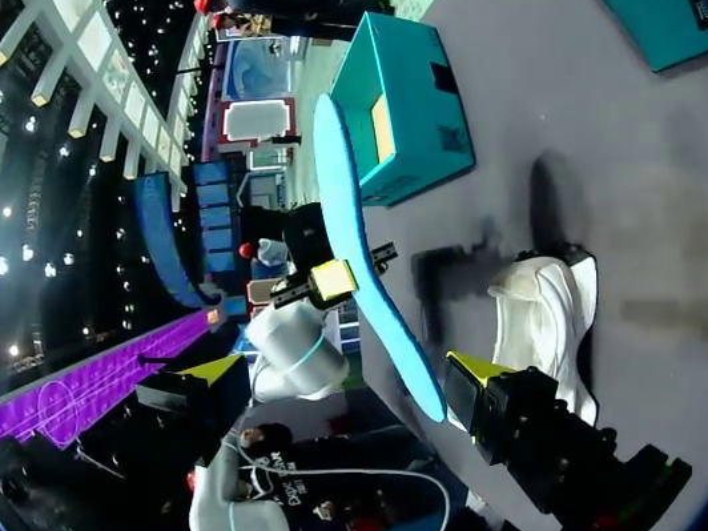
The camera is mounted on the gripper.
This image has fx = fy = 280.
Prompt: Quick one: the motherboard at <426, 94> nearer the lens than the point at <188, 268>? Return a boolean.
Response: no motherboard visible

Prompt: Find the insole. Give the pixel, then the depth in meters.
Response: <362, 249>, 0.16 metres

